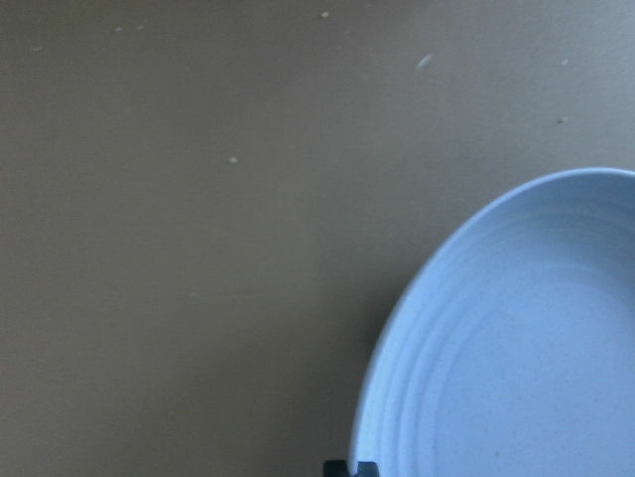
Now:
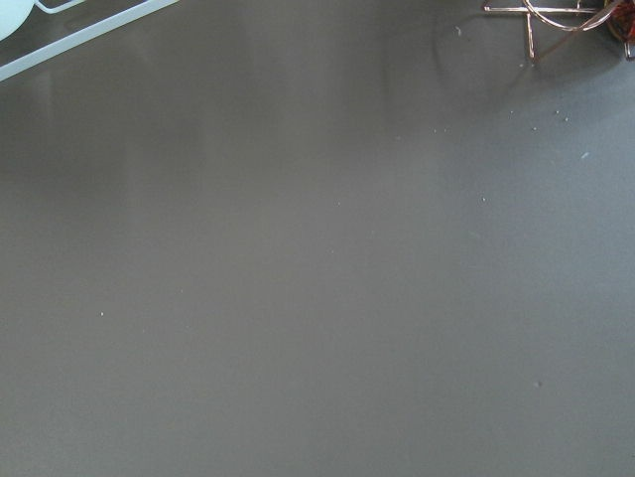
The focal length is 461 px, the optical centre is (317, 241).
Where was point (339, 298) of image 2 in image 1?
out of view
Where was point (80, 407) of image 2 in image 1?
out of view
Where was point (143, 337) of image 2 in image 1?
out of view
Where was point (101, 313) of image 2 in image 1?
out of view
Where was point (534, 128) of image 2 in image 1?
[324, 15]
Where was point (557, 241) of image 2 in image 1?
[391, 225]
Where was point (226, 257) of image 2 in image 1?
out of view
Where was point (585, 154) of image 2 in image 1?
[427, 58]
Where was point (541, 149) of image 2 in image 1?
[342, 53]
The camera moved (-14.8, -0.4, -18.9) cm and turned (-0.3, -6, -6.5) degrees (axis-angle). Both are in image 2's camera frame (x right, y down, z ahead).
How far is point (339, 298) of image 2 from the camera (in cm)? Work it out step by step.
Match in image 1: out of view, so can't triangulate
Estimated depth ≈ 37.3 cm
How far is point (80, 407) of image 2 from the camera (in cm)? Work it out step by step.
Match in image 1: out of view, so can't triangulate
Estimated depth ≈ 35.3 cm
